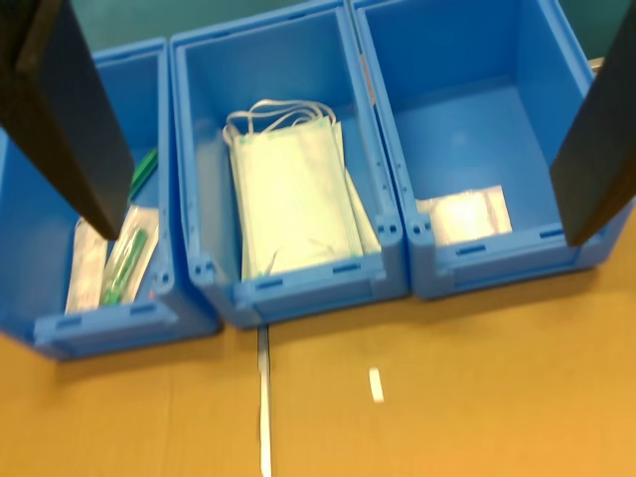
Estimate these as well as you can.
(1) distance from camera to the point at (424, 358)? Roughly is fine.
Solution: About 464 mm.
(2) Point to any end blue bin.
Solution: (477, 109)
